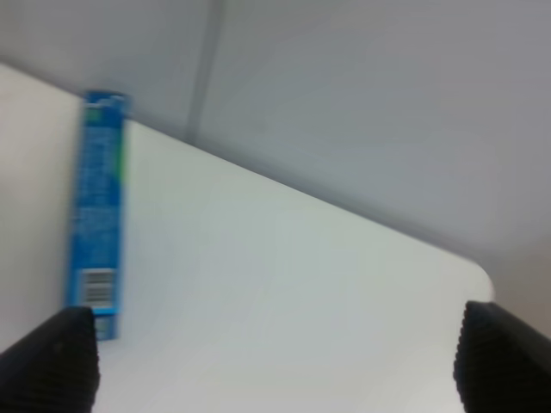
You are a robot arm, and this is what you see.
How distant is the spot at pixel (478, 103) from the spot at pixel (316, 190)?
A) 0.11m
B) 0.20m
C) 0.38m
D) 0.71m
B)
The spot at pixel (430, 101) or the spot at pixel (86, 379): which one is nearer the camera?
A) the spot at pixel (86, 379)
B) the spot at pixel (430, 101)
A)
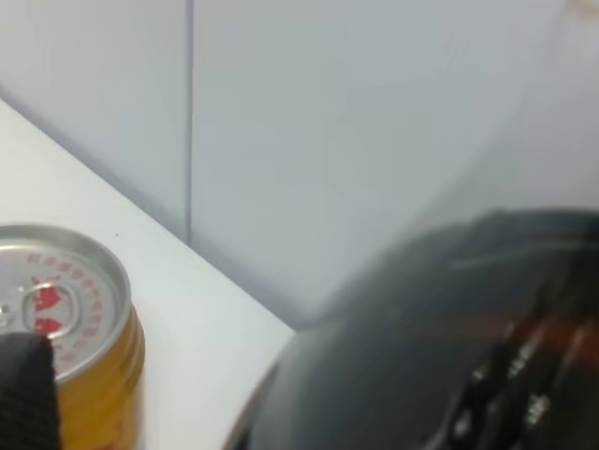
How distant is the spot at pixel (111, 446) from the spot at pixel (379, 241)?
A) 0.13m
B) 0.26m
A)
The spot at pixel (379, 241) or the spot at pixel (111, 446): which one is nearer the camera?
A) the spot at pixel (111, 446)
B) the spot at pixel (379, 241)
A)
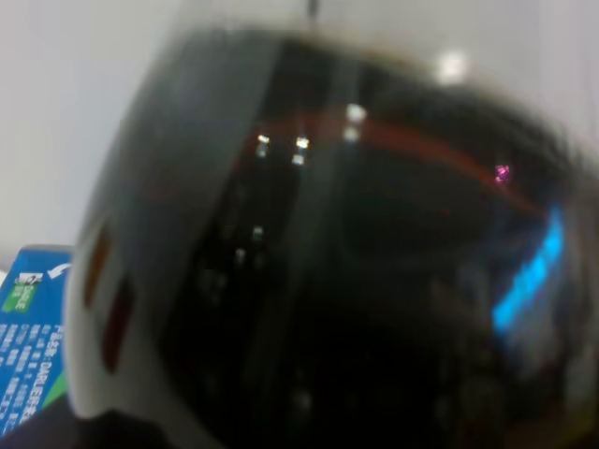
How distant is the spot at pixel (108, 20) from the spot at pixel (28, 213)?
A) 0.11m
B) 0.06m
A)
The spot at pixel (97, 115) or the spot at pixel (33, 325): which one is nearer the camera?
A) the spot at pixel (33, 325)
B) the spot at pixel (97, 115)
A)
